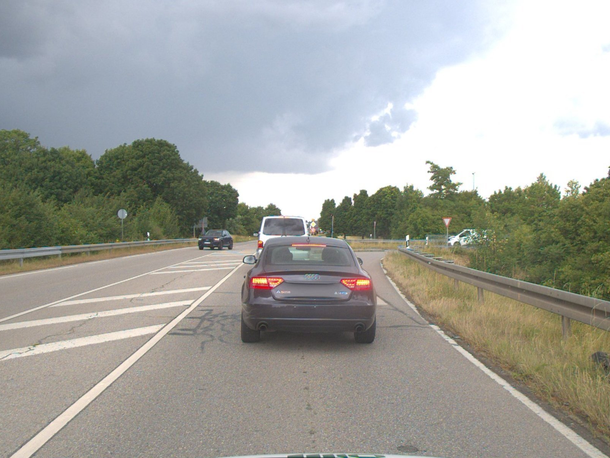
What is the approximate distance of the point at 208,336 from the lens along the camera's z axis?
8806 millimetres

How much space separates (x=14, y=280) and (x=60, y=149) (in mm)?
64068

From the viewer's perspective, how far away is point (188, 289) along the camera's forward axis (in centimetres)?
1559

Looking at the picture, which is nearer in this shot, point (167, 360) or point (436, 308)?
point (167, 360)

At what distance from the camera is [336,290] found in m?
7.39

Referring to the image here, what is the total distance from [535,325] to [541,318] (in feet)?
0.94

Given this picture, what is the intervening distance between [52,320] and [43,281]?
813 cm

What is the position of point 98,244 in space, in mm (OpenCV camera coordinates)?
(-12136, 850, 36088)

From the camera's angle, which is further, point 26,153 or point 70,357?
point 26,153

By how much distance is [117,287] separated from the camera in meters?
15.7

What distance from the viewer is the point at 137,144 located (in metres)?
76.9

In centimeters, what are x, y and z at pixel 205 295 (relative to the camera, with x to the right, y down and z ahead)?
(-228, 146, 1413)

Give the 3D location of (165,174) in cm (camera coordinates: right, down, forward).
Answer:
(-1632, -606, 7193)

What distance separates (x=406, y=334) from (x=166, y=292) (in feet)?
24.1

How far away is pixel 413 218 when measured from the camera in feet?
241

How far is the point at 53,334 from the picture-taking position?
8752 millimetres

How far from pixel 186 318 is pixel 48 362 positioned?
368 cm

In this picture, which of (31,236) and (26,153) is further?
(26,153)

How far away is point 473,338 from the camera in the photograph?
8.36m

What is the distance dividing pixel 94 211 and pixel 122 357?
109 ft

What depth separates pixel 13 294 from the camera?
14.1 m

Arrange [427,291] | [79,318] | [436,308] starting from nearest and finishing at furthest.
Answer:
[79,318] → [436,308] → [427,291]

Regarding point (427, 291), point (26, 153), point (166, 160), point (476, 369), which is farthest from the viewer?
point (166, 160)
